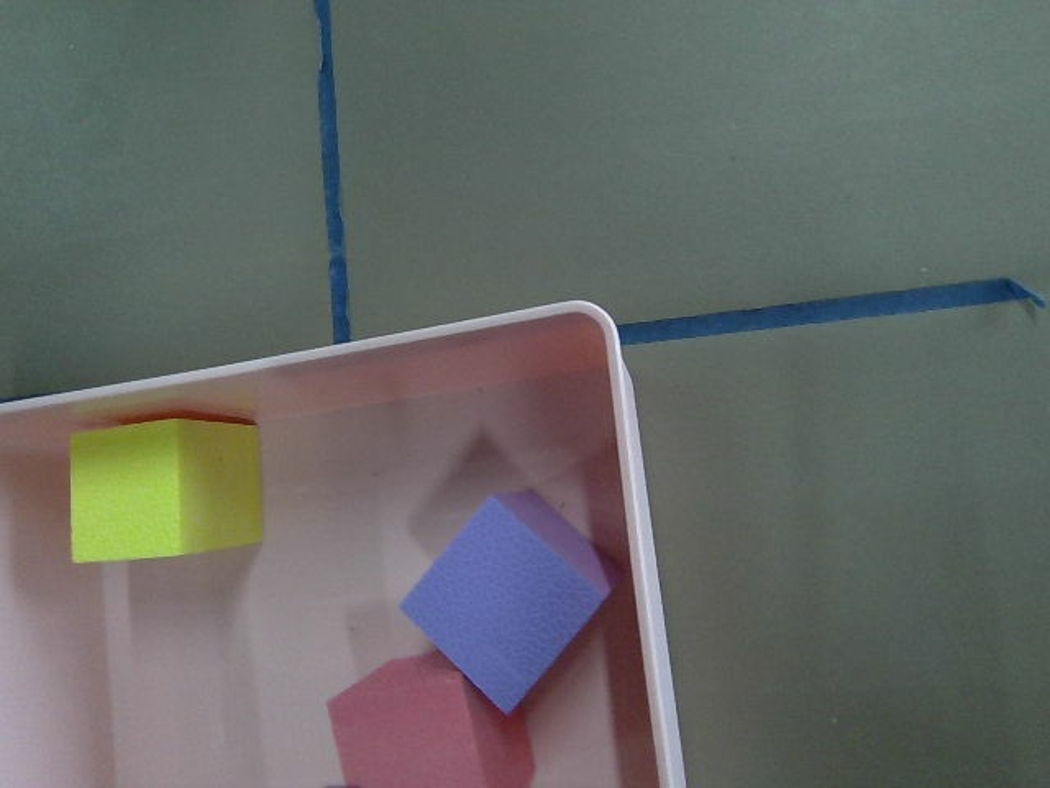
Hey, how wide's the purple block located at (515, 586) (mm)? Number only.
60
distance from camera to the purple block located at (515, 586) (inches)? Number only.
11.7
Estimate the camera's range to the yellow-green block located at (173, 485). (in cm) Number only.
34.1
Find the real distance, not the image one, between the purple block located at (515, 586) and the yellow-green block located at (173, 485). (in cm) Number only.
16.4
